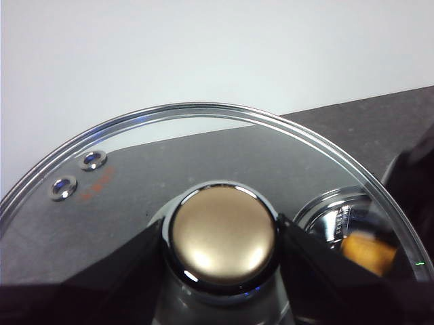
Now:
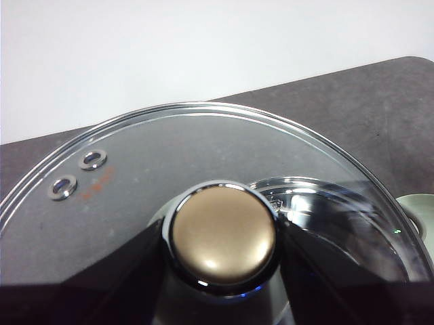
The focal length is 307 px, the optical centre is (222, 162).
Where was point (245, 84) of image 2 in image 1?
[333, 96]
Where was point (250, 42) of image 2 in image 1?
[341, 56]
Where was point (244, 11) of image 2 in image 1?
[338, 26]
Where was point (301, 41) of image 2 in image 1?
[396, 54]
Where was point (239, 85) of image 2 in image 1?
[327, 97]
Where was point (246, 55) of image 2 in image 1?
[336, 68]
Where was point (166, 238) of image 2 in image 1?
moved
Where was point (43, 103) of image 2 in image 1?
hidden
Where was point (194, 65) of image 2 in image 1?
[284, 78]
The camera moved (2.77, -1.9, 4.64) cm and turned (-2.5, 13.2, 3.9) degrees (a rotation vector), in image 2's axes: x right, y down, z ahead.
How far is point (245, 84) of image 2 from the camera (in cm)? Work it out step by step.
In image 1: (333, 96)
Lens distortion: small
Corrected for the turn = (333, 96) rotated by (2.5, -13.2, -3.9) degrees = (254, 81)
Parallax in x = 254 − 245 = 9 px, too small to triangulate
Depth ≈ 86.1 cm
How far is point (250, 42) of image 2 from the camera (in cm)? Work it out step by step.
In image 1: (341, 56)
Lens distortion: small
Corrected for the turn = (341, 56) rotated by (2.5, -13.2, -3.9) degrees = (259, 42)
Parallax in x = 259 − 250 = 9 px, too small to triangulate
Depth ≈ 78.5 cm
